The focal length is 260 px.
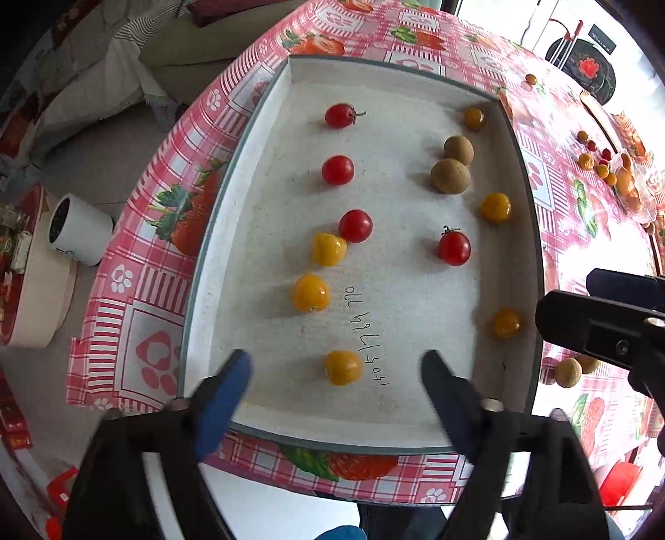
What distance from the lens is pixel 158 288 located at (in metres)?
0.145

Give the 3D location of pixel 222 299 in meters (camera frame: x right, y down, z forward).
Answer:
(-0.072, 0.010, 0.154)

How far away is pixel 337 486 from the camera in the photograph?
127 mm

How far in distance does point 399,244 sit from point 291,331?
8.6 cm

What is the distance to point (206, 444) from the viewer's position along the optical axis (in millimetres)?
64

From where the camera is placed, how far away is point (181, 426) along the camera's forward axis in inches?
2.39

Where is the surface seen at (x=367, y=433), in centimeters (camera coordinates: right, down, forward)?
(1.9, 8.7, 13.0)

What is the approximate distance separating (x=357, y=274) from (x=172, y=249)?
128 mm

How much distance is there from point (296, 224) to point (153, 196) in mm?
102

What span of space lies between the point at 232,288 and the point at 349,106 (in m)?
0.160

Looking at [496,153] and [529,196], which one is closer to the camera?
[529,196]

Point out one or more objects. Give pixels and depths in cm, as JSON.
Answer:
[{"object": "white tray", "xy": [233, 232], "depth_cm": 16.1}, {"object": "yellow cherry tomato", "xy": [341, 367], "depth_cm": 13.0}]

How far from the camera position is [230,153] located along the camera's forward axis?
0.172m

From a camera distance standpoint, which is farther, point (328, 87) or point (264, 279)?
point (328, 87)

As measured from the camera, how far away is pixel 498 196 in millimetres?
149

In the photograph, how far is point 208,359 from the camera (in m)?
0.144

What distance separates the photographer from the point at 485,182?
17.3 cm

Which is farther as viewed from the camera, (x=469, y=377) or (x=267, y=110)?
(x=267, y=110)
